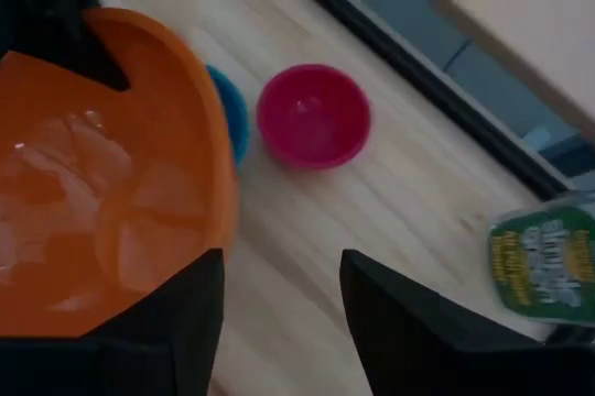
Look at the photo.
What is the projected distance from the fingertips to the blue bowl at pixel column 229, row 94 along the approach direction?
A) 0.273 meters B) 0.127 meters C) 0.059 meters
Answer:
A
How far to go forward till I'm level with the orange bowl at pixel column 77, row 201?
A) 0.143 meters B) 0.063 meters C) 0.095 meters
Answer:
A
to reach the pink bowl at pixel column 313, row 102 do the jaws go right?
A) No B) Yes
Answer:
B
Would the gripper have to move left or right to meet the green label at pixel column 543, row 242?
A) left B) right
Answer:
B
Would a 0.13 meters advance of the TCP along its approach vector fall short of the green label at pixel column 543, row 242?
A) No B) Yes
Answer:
B
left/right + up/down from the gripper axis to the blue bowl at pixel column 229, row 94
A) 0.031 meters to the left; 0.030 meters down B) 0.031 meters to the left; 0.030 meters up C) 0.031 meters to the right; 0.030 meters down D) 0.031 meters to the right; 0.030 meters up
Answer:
B
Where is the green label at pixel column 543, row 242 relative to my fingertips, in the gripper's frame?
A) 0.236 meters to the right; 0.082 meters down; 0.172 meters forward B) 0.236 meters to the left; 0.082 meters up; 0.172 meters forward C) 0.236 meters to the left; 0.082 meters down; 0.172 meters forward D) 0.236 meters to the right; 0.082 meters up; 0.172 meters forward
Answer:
A
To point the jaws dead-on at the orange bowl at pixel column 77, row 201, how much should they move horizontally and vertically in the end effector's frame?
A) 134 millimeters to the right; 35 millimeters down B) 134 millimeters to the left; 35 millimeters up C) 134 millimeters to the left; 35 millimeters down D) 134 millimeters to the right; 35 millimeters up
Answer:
C
